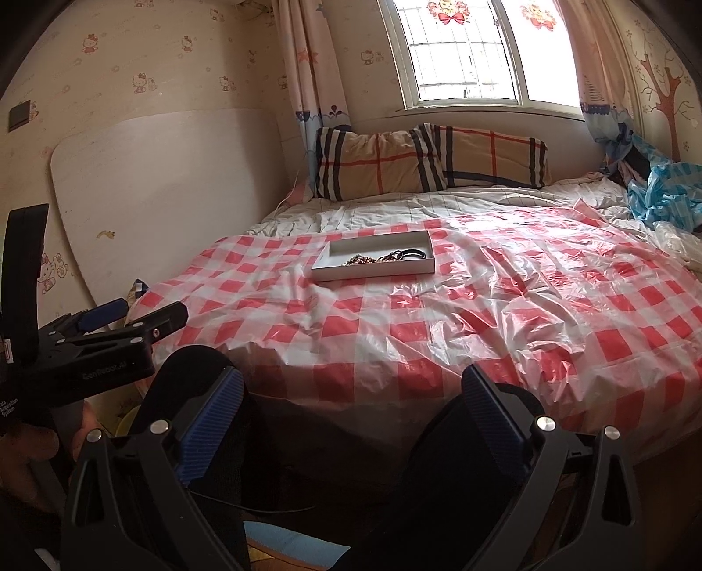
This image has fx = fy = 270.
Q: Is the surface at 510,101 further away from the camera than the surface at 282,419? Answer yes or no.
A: yes
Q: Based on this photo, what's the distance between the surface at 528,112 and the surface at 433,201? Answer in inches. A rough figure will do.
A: Taking depth into account, the surface at 528,112 and the surface at 433,201 are 33in apart.
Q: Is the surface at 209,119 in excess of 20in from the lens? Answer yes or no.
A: yes
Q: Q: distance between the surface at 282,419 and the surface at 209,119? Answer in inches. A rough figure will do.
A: Going straight from the surface at 282,419 to the surface at 209,119 covers 48in.
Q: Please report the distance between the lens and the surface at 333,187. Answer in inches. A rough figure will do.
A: The depth of the surface at 333,187 is 50in.
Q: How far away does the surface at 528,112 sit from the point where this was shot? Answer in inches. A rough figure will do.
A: The depth of the surface at 528,112 is 37in.
